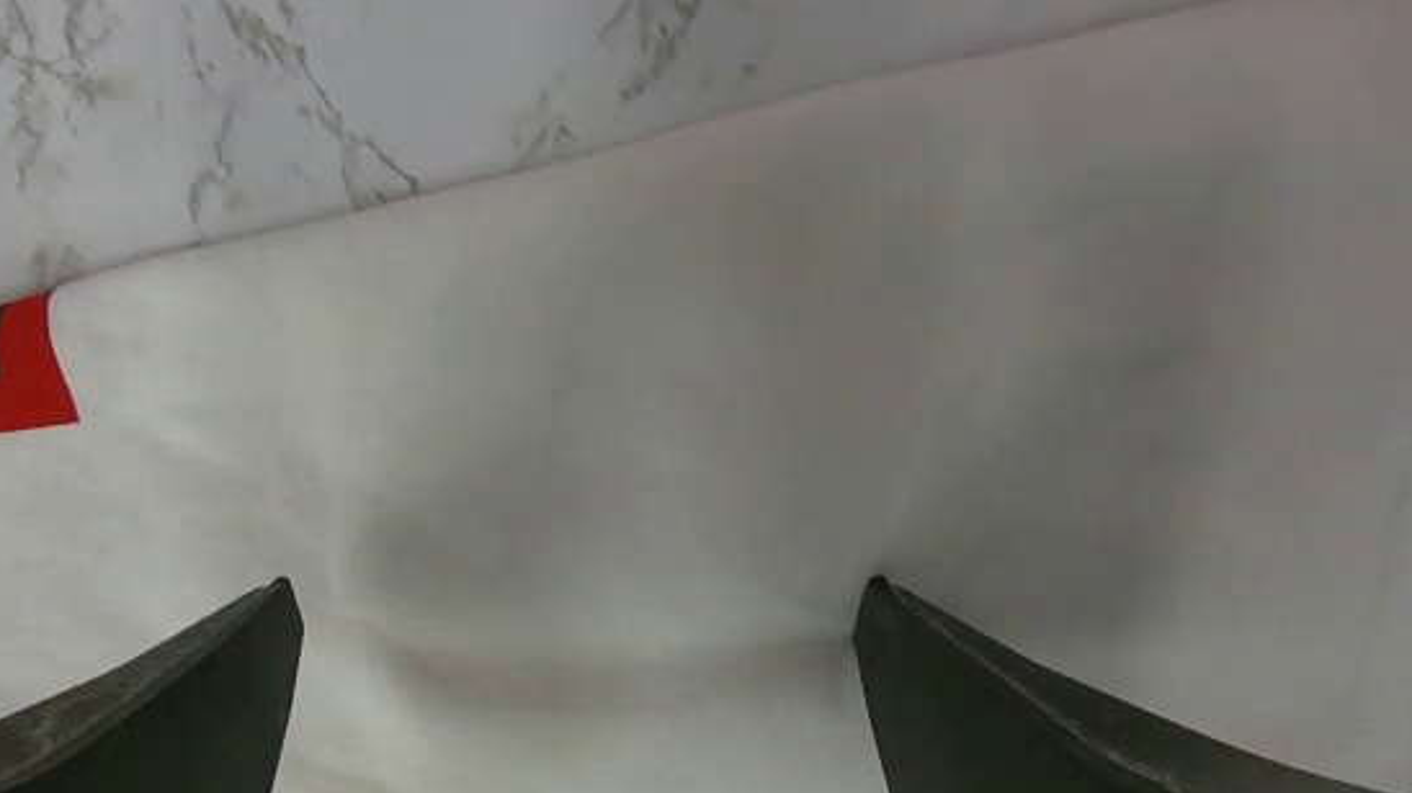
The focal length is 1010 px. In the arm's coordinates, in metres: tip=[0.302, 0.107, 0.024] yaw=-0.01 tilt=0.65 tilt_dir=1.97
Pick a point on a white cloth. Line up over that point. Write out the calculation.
White cloth: pixel (619, 626)
Spot straight below the gripper: (604, 573)
Gap right in the image ≈ 0.002 m
Gap up in the image ≈ -0.010 m
Image right, in the arm's axes = (cos(yaw), sin(yaw)) = (cos(-0.01), sin(-0.01)) = (1.000, -0.010)
Image up, in the arm's axes = (-sin(yaw), cos(yaw)) = (0.010, 1.000)
Move = gap right * image right + gap up * image up = 0.002 * (1.000, -0.010) + (-0.010) * (0.010, 1.000) = (0.002, -0.010) m
New position = tip + move = (0.302, 0.107) + (0.002, -0.010) = (0.304, 0.097) m
Distance to move = sqrt(0.002^2 + (-0.010)^2) = 0.010 m
Lined up to begin with (within 0.02 m)? 0.010 < 0.02, so yes
